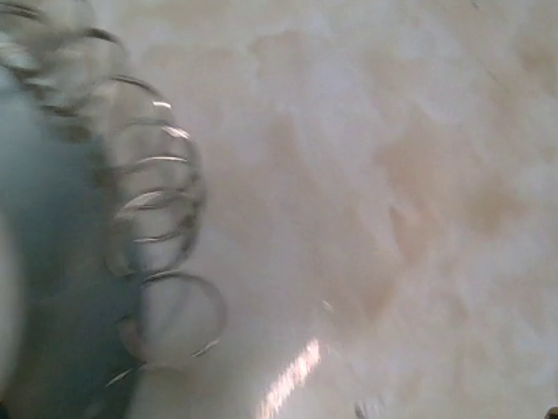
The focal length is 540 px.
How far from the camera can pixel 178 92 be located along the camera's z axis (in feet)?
0.460

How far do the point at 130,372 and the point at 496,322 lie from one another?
4.88 inches

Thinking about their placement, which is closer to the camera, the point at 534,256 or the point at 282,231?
the point at 282,231

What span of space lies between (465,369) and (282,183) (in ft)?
0.283

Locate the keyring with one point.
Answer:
[64, 259]

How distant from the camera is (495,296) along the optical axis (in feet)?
0.600

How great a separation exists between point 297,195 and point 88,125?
0.059 meters

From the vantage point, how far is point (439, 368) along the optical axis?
0.166 metres

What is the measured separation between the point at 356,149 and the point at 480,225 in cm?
5.5

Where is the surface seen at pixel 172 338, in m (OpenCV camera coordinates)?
(-0.026, 0.031, 0.128)

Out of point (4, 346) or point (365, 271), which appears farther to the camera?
point (365, 271)

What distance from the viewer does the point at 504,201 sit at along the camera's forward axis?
19.3cm

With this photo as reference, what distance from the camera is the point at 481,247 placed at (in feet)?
0.602

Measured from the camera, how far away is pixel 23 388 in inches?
4.38

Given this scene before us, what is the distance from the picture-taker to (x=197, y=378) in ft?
0.425

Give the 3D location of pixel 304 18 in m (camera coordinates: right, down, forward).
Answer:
(0.008, -0.058, 0.164)

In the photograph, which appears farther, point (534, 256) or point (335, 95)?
point (534, 256)

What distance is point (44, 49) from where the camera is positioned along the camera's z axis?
0.413ft
